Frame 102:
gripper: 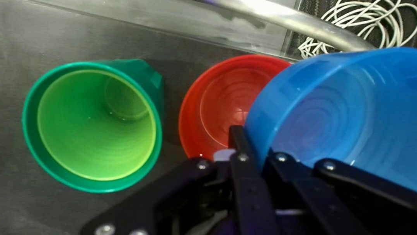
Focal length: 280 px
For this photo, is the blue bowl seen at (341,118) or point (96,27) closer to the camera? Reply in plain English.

Of the blue bowl seen at (341,118) and point (96,27), the shallower in depth is the blue bowl seen at (341,118).

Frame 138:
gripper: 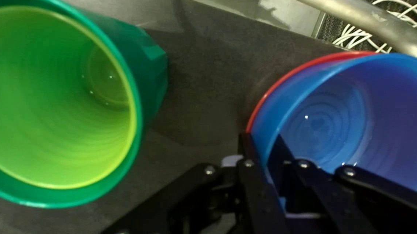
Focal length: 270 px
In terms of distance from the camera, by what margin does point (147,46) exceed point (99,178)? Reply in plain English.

The depth gap between point (99,178) and the farther point (147,46) is 0.042 m.

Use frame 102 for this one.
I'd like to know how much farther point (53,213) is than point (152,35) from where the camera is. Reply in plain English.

The front-to-back separation from point (152,35) back to point (53,213) is 0.062 m.

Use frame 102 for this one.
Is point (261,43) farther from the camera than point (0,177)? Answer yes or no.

Yes.

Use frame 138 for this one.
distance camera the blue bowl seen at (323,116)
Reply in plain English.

Seen from the camera, the blue bowl seen at (323,116) lies at a depth of 0.207 m.

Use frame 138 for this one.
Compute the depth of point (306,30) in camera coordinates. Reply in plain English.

The distance between the lens and point (306,30) is 1.028 m.

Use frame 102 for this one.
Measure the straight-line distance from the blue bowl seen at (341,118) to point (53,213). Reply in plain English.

The distance separating the blue bowl seen at (341,118) and point (53,213) is roughly 0.320 m.

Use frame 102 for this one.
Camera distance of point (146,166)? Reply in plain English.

The estimated depth of point (146,166) from the camera is 0.183 m.

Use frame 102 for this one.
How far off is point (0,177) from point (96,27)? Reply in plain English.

Point (96,27) and point (0,177) are 0.205 m apart.

